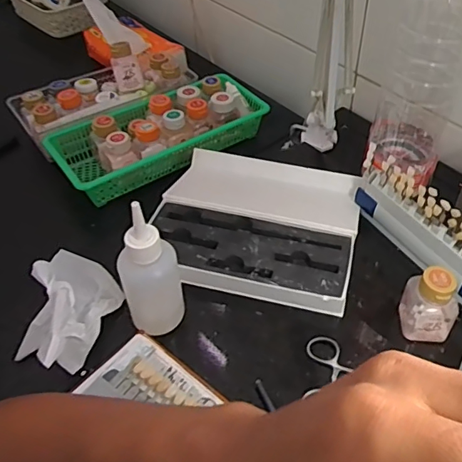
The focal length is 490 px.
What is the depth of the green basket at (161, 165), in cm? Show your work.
Opposite edges: (64, 176), (251, 92)
Real size ≈ 30.2 cm
Apparent size = √((251 - 64)² + (176 - 92)²) = 205 px
Distance from the camera = focal length · real size / apparent size = 490 · 30.2 / 205 = 72.2 cm
